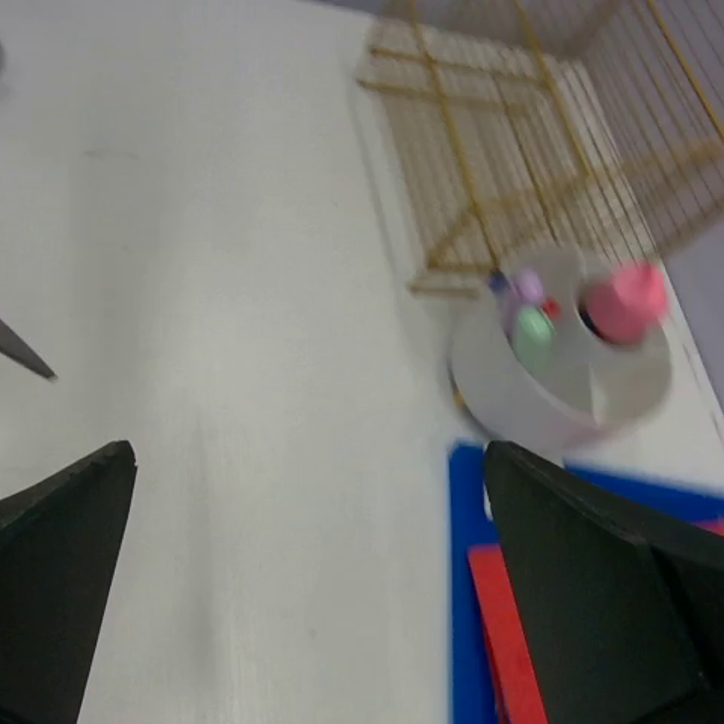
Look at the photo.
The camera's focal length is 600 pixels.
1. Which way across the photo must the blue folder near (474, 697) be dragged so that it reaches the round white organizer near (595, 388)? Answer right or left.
right
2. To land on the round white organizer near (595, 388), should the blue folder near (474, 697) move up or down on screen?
up
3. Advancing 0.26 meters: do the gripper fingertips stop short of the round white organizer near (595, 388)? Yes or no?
no
